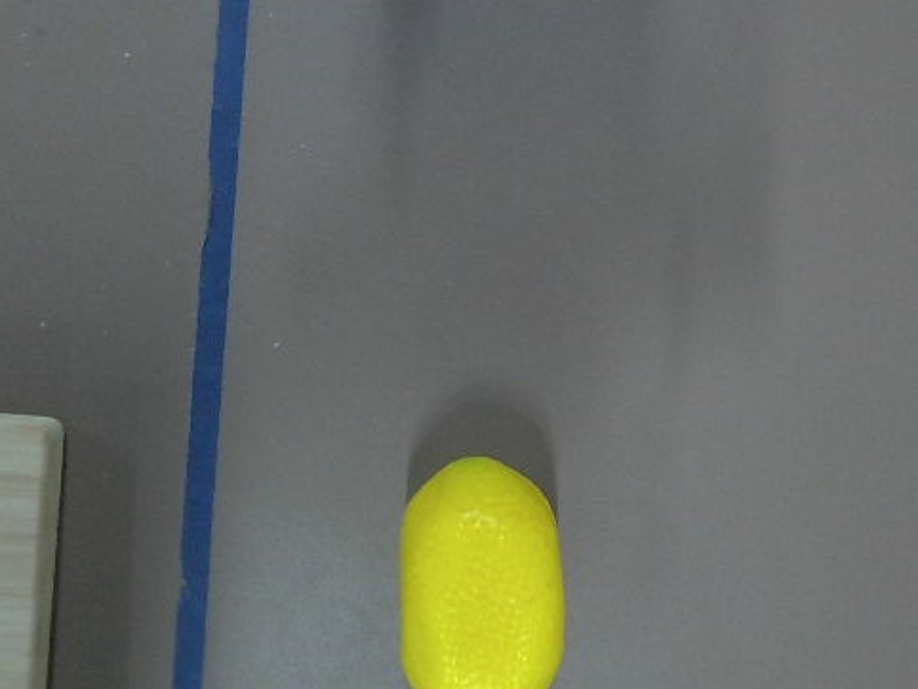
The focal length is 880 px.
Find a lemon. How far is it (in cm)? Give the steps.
Pixel: (482, 581)
Edge pixels: (400, 596), (562, 596)
Span in the image = 562 − 400 = 162 px
Real span ≈ 4.9 cm
Distance from the camera = focal length × real span ÷ span in the image = 880 × 4.9 ÷ 162 = 26.6 cm
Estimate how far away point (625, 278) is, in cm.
30.8
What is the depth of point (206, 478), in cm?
29.8
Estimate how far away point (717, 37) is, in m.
0.309
